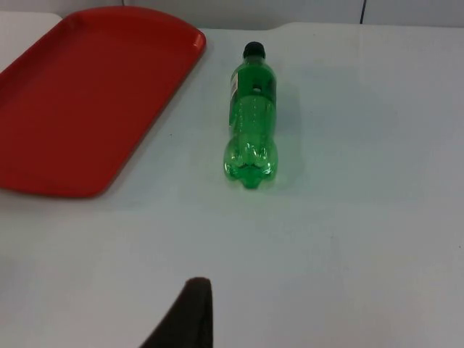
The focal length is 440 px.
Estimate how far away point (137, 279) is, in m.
0.44
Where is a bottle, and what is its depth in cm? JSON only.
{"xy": [250, 155], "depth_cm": 47.4}
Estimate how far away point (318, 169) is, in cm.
52.0
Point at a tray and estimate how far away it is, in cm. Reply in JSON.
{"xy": [83, 96], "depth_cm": 62.7}
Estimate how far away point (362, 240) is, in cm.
45.3
